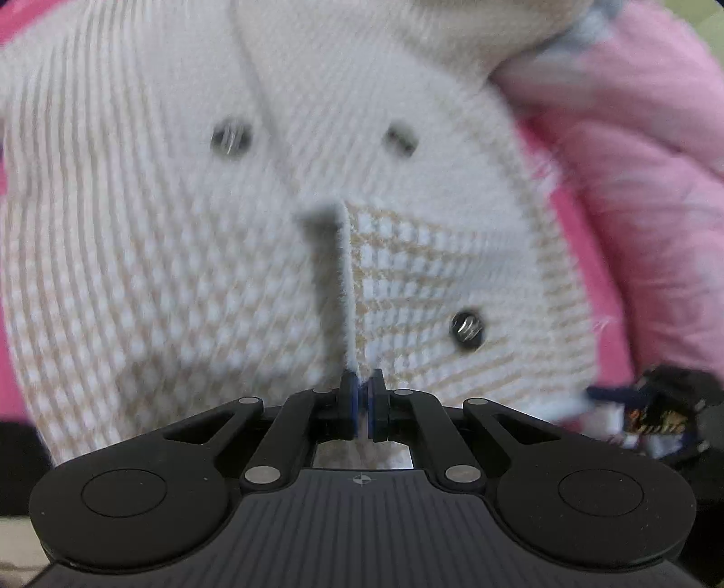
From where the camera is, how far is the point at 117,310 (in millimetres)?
118

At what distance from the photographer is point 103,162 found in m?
0.130

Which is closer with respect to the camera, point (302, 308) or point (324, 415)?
point (324, 415)

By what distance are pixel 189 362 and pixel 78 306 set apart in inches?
2.39

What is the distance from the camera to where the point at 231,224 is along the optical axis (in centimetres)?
16.2

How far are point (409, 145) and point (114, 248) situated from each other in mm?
207

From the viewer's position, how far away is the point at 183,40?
176 millimetres

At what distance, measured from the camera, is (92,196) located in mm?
124

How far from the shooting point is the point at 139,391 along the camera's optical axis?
0.375 feet

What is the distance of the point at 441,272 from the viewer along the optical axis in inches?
6.79

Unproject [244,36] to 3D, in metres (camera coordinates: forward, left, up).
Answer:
(0.204, 0.100, 0.215)

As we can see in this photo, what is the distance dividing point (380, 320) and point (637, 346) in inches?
15.90

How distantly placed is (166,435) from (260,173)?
0.154 meters

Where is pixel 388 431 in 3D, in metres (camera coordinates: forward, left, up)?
(0.098, -0.007, -0.042)

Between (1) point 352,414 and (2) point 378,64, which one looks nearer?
(1) point 352,414

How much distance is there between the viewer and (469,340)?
0.193 meters

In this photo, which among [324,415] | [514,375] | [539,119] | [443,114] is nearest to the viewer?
[324,415]

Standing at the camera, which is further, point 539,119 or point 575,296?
point 539,119

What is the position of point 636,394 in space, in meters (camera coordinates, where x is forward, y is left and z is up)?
(0.181, -0.203, -0.074)

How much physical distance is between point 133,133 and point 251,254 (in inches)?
4.23

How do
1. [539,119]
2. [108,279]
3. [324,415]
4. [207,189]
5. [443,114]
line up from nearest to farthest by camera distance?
[324,415]
[108,279]
[207,189]
[443,114]
[539,119]

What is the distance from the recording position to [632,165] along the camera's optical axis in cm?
27.0

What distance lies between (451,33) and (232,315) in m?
0.400
